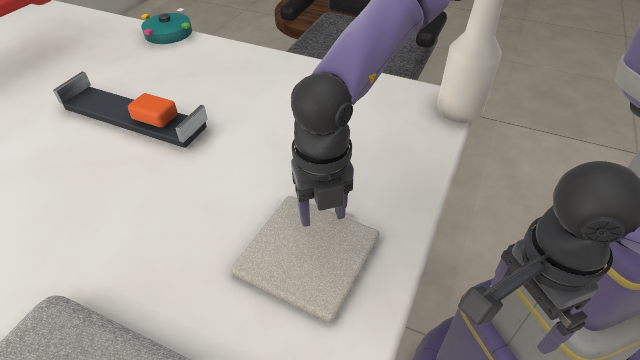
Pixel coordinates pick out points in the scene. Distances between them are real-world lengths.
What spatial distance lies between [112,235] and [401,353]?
0.96 m

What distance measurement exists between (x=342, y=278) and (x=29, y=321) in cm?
37.4

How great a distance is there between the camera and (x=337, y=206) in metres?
0.51

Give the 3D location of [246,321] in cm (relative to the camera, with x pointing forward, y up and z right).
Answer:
(54.0, -18.0, -9.3)

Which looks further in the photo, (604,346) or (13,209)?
(13,209)

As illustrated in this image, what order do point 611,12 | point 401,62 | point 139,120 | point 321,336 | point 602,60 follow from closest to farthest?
point 321,336 → point 139,120 → point 401,62 → point 602,60 → point 611,12

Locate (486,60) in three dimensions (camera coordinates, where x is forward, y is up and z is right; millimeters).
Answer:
(723, 203, 283)

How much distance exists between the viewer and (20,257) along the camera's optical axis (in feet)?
2.01

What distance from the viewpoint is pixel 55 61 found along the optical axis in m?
1.00

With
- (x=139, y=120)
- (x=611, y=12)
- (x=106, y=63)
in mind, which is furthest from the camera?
(x=611, y=12)

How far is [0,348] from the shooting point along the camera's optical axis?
469 mm

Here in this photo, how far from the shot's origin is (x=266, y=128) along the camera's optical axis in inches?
32.06

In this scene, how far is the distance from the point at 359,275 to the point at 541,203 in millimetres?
1387

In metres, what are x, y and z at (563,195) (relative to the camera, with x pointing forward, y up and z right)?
(0.332, -0.012, 0.190)

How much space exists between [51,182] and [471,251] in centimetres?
132.0

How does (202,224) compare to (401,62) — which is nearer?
(202,224)

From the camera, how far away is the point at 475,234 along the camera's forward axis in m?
1.59

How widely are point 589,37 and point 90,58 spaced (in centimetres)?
282.9

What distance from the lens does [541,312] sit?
0.67 meters

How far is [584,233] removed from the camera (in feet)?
1.06

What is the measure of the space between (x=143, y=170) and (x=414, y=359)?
0.83 m

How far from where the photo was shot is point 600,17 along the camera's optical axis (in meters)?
2.84

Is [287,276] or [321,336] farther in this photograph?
[287,276]
